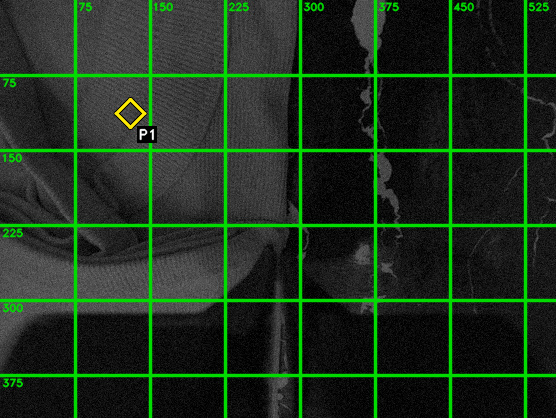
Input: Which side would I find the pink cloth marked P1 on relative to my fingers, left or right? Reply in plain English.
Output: Going by the photo, left.
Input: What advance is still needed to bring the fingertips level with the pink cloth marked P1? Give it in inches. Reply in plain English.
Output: About 1.2 inches.
